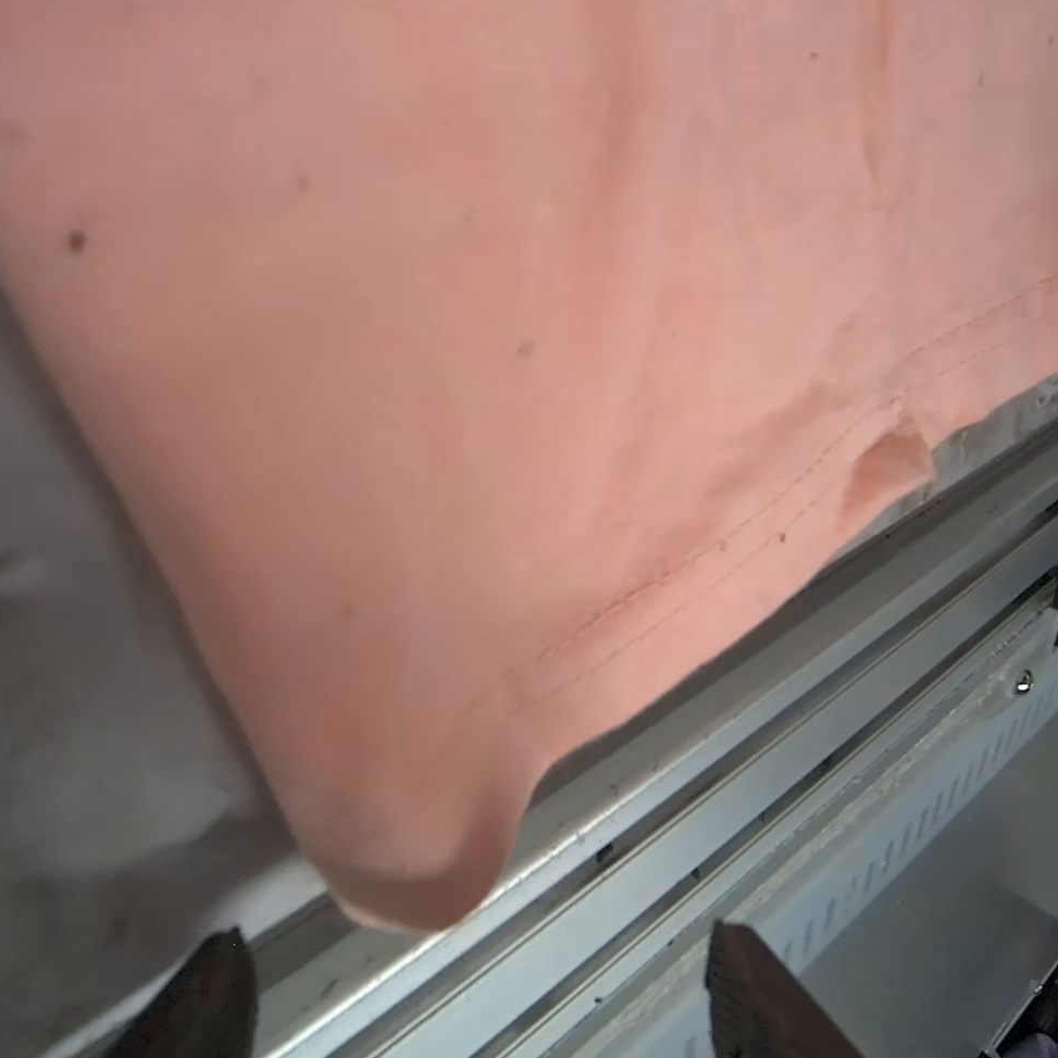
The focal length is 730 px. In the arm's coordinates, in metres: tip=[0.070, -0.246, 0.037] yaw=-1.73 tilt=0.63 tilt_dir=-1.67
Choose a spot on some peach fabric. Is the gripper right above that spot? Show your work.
Peach fabric: at (531, 220)
Spot straight below the gripper: (419, 903)
Gap right in the picture ≈ 0.019 m
Gap up in the picture ≈ 0.084 m
Picture right, in the arm's axes = (cos(yaw), sin(yaw)) = (cos(-1.73), sin(-1.73)) = (-0.159, -0.987)
Picture up, in the arm's axes = (-sin(yaw), cos(yaw)) = (0.987, -0.159)
Move = gap right × picture right + gap up × picture up = 0.019 × (-0.159, -0.987) + 0.084 × (0.987, -0.159) = (0.080, -0.032) m
Target = tip + move = (0.070, -0.246) + (0.080, -0.032) = (0.150, -0.278) m
Length of the move = √(0.080² + (-0.032)²) = 0.086 m
Lined up (within 0.02 m)? 0.086 ≥ 0.02, so no
